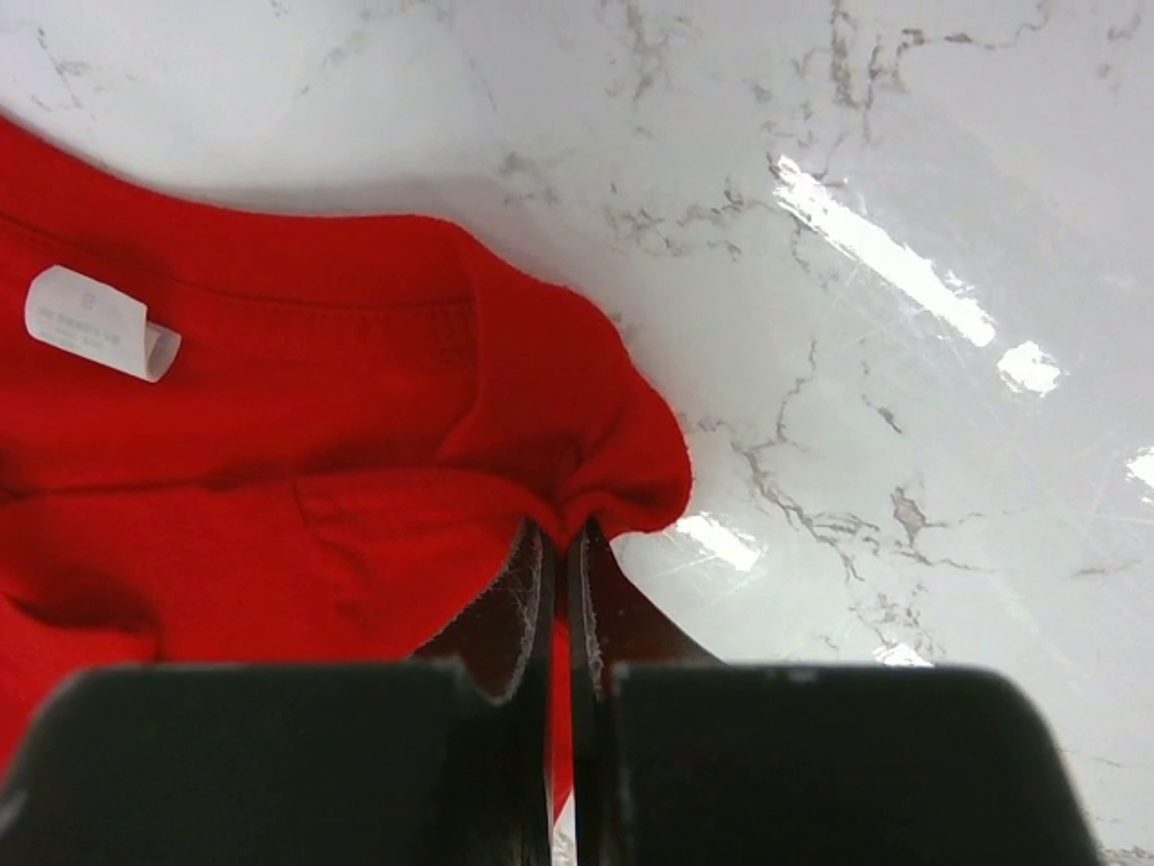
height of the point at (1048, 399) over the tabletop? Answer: around 0.0 centimeters
